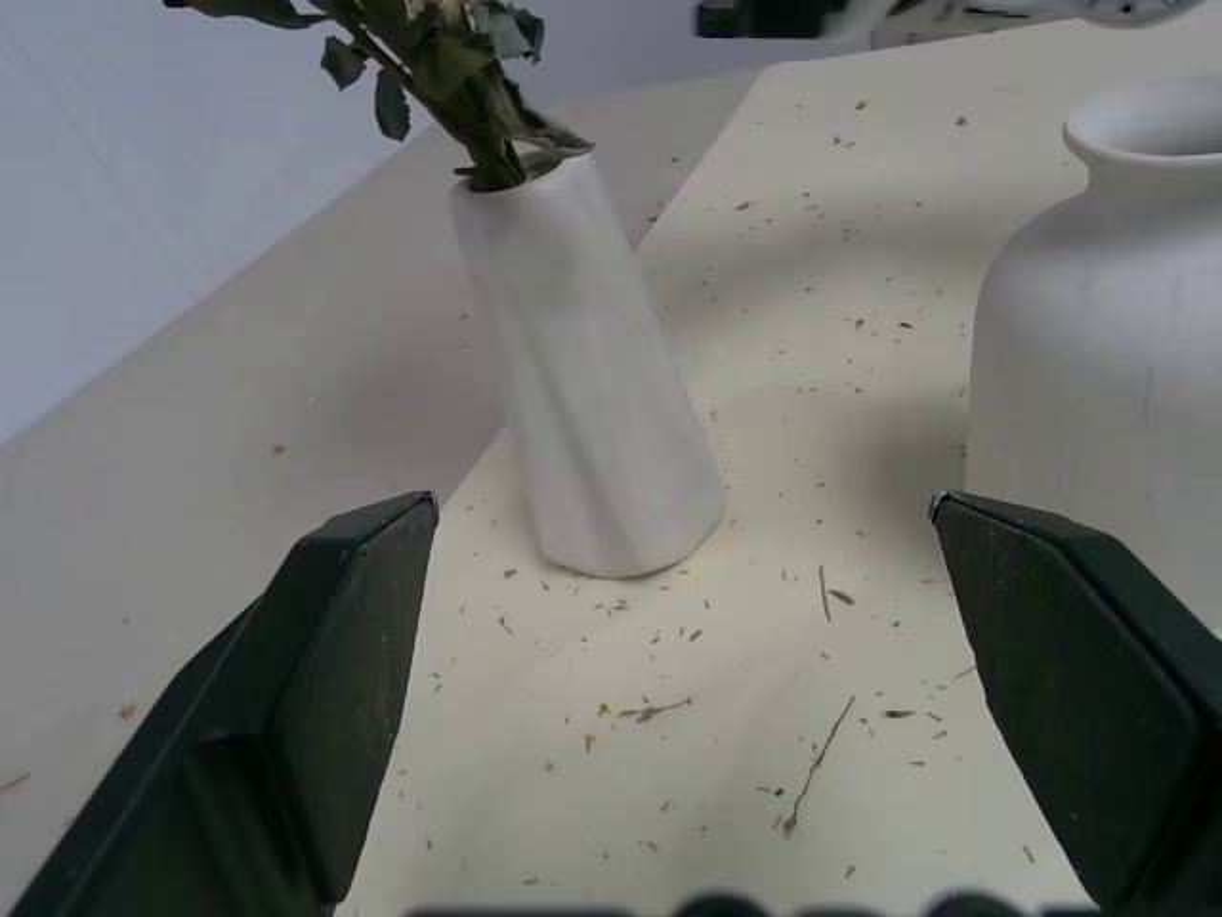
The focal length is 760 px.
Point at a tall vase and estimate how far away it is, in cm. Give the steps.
Position in the image: (625, 495)
Edges: (504, 391), (667, 348)
Size in pixels = sqrt((667 - 504)^2 + (391 - 348)^2) = 169 px
Actual size: about 5.0 cm
Distance from the camera = focal length * actual size / size in pixels = 760 * 5.0 / 169 = 22.5 cm
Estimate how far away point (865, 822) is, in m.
0.172
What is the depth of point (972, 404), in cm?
19.0
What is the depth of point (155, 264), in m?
0.548
